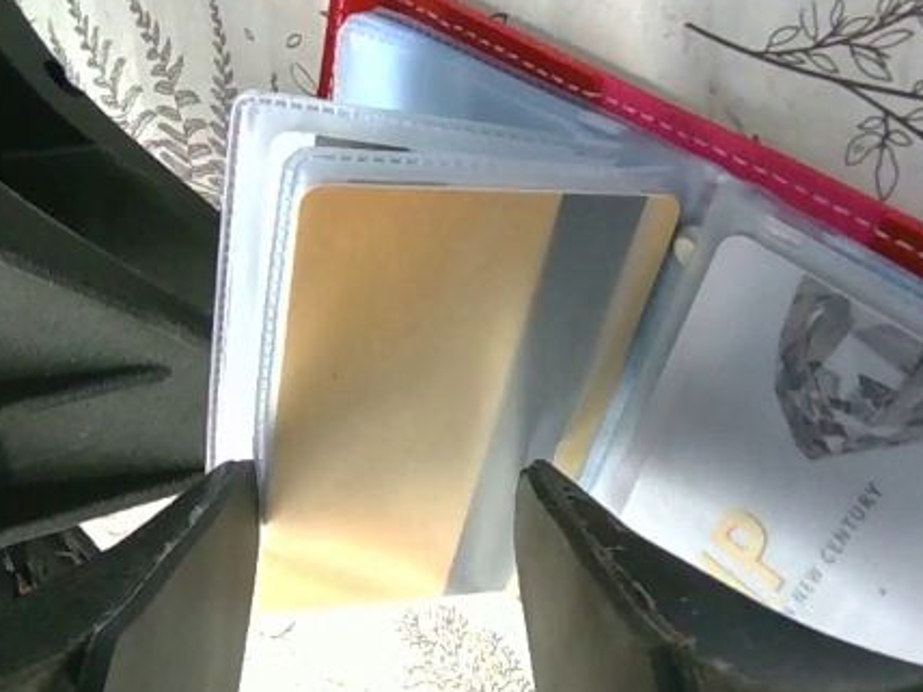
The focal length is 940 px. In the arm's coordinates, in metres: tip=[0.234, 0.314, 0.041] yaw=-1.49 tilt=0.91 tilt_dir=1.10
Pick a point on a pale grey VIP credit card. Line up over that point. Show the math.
Pale grey VIP credit card: at (861, 479)
Going straight down, the gripper lands at: (385, 480)
Error right in the picture: about 0.061 m
Error up in the picture: about 0.017 m
Picture right, in the arm's axes = (cos(yaw), sin(yaw)) = (cos(-1.49), sin(-1.49)) = (0.081, -0.997)
Picture up, in the arm's axes = (-sin(yaw), cos(yaw)) = (0.997, 0.081)
Move = error right * picture right + error up * picture up = 0.061 * (0.081, -0.997) + 0.017 * (0.997, 0.081) = (0.022, -0.059) m
New position = tip + move = (0.234, 0.314) + (0.022, -0.059) = (0.256, 0.255) m
Length of the move = sqrt(0.022^2 + (-0.059)^2) = 0.063 m
Lined up before the move (within 0.02 m)? 0.063 >= 0.02, so no
